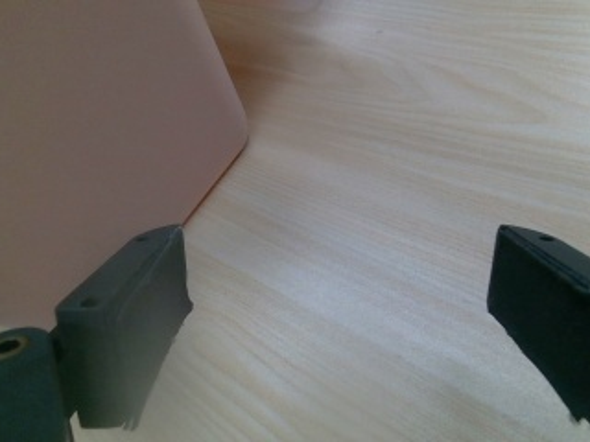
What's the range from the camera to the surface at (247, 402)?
Around 14.9 centimetres

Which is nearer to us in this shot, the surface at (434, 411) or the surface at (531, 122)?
The surface at (434, 411)

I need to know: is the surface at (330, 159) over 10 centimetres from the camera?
Yes

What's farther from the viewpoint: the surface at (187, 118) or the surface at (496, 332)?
The surface at (187, 118)

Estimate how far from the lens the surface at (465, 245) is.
Around 15.8 centimetres

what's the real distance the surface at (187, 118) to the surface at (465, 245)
Around 12.8 centimetres

